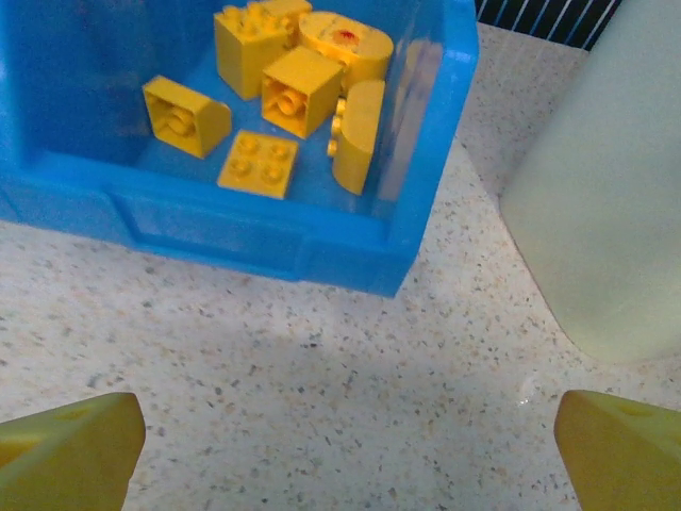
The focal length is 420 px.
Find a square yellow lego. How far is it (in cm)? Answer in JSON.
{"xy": [301, 84], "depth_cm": 22.8}
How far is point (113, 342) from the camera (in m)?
0.170
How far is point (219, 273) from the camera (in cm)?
19.5
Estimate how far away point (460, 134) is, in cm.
28.4
